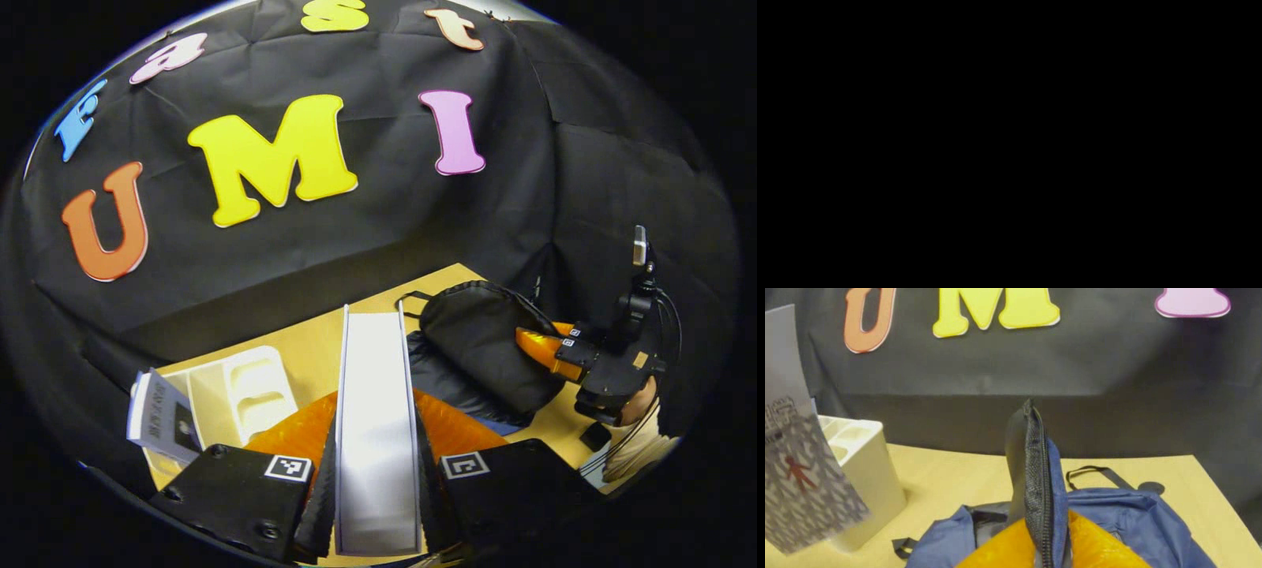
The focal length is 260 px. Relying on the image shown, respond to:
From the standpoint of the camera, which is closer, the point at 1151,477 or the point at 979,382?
the point at 1151,477

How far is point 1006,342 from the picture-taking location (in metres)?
0.610

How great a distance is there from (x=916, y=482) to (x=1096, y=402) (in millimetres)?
498

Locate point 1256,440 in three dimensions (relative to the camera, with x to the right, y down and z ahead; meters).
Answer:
(0.608, 0.047, 0.459)

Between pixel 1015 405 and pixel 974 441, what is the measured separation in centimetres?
18.4

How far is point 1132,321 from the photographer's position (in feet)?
1.599

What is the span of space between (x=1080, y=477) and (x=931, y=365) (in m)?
0.520

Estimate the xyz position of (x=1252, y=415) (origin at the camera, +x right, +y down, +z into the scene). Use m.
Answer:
(0.574, -0.029, 0.444)

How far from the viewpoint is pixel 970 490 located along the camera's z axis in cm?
57.4

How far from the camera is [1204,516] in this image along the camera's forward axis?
1.210 ft

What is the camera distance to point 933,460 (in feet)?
2.462

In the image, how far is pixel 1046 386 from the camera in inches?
23.94

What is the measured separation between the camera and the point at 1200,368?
46.7 centimetres

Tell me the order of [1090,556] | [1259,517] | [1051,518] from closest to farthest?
[1090,556] → [1051,518] → [1259,517]

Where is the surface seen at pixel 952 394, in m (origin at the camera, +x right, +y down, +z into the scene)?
(-0.168, -0.102, 0.701)

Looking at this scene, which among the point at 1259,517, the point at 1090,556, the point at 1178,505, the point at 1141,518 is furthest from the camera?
the point at 1259,517

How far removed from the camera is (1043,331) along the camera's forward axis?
570 mm

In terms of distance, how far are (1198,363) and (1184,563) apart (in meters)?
0.473

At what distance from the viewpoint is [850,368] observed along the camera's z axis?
0.801 metres

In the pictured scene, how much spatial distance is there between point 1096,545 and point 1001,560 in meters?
0.039

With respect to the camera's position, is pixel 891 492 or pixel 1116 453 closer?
pixel 891 492

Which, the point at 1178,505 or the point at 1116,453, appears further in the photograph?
the point at 1116,453

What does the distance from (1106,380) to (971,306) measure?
15.79 inches
